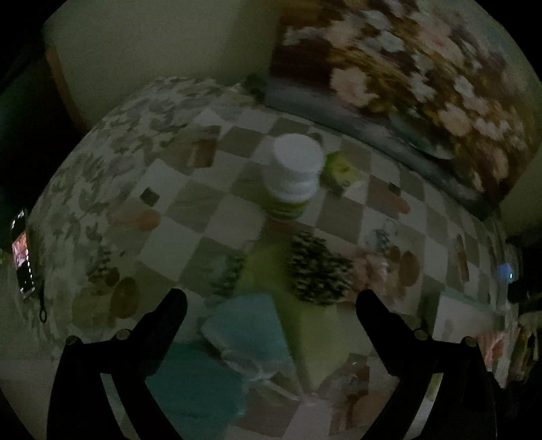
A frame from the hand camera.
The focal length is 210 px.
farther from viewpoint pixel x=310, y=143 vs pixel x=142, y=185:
Pixel x=142, y=185.
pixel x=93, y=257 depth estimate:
20.8 centimeters.
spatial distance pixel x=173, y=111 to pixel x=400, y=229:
45.7 centimeters.
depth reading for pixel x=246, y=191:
26.7 centimeters.
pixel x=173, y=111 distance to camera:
33.3 centimeters.
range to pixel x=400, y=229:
26.3 centimeters.
